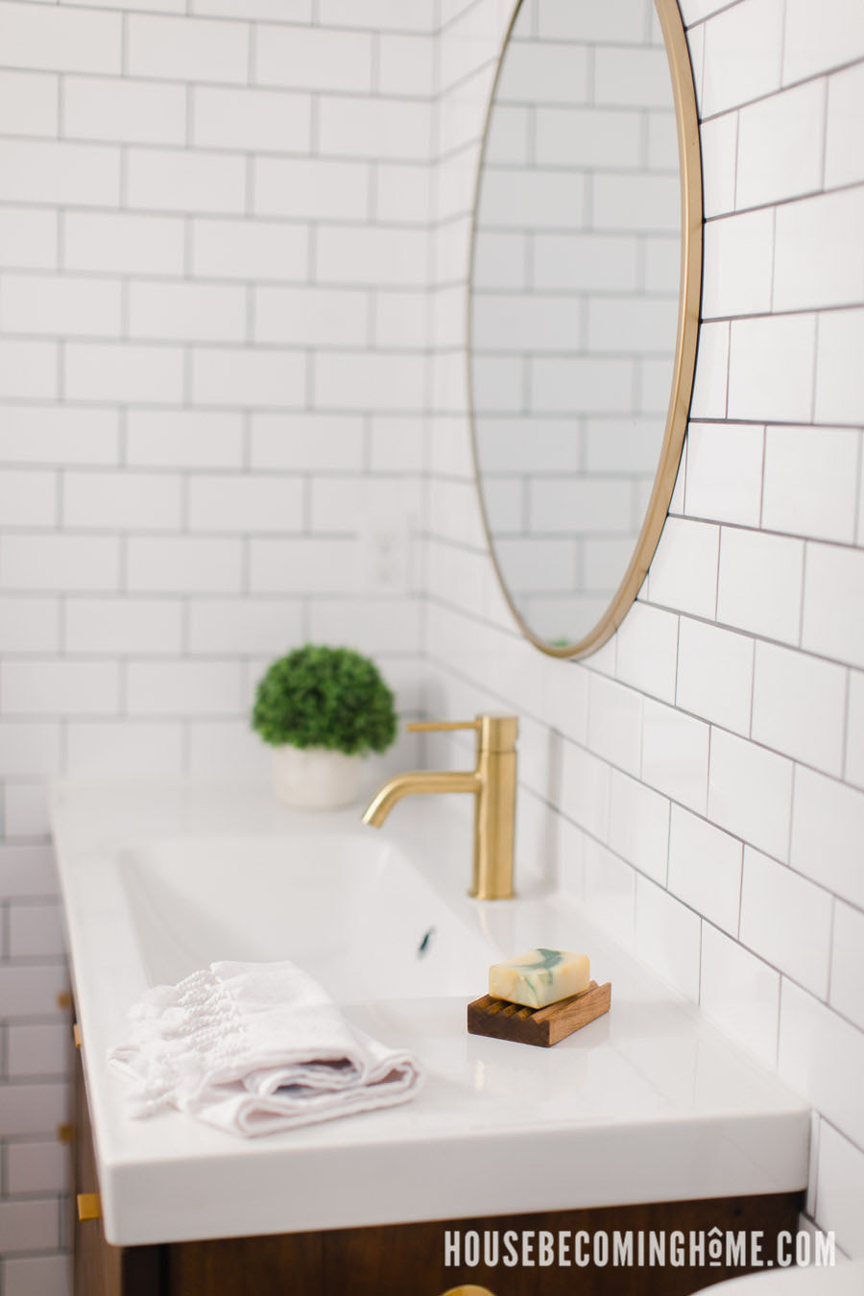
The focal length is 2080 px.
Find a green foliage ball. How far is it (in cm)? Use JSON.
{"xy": [325, 702], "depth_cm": 222.2}
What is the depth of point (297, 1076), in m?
1.395
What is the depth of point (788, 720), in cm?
144.1
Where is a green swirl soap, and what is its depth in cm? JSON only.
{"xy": [540, 977], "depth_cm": 154.6}
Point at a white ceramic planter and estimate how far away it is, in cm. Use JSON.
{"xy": [316, 777], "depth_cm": 223.8}
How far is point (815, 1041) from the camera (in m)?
1.422
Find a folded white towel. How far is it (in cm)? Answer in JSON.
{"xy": [256, 1051], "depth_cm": 139.9}
